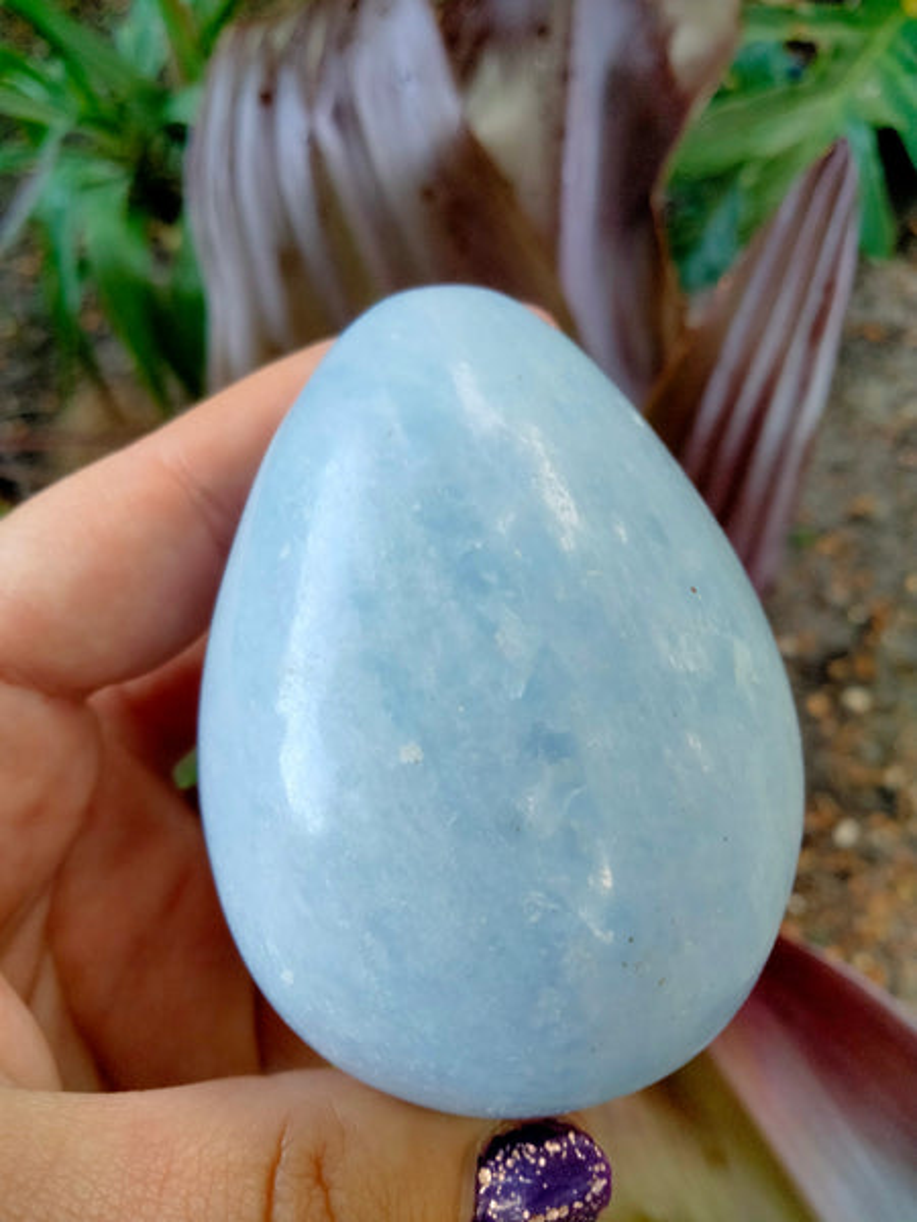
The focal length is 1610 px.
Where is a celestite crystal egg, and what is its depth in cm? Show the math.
Pixel: (494, 728)
Edges: (426, 294), (549, 1113)
Span in the image = √((549 − 426)² + (1113 − 294)²) = 828 px
True span ≈ 7.0 cm
Distance = focal length × true span ÷ span in the image = 1610 × 7.0 ÷ 828 = 13.6 cm
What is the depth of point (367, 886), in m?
0.13
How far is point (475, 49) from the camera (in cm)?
19.7
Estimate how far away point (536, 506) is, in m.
0.14
